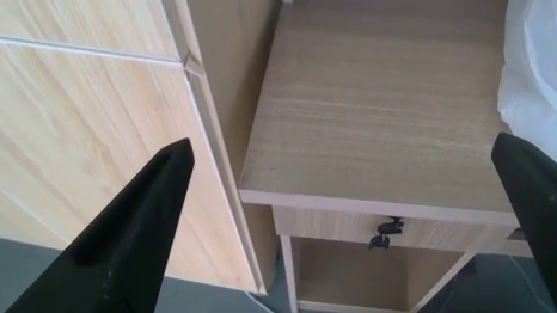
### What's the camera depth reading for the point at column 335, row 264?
959 millimeters

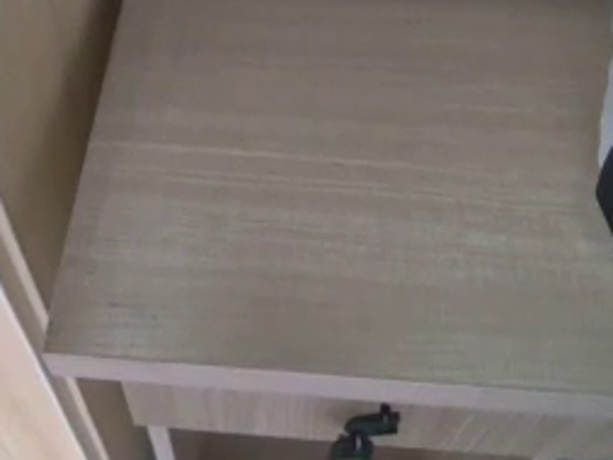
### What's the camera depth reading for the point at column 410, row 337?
399 millimeters

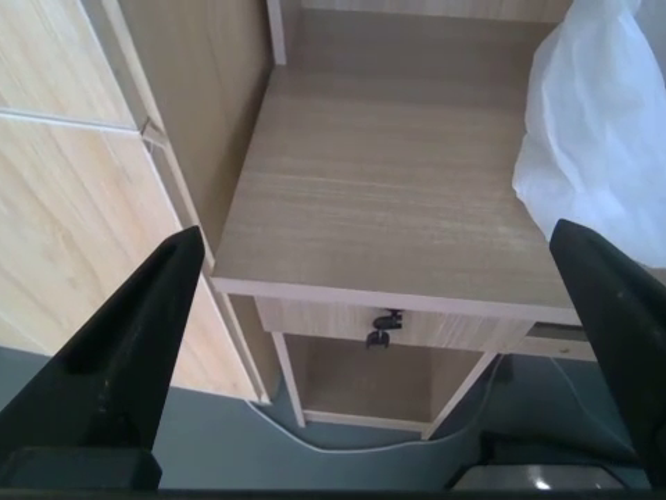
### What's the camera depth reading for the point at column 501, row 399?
1062 millimeters

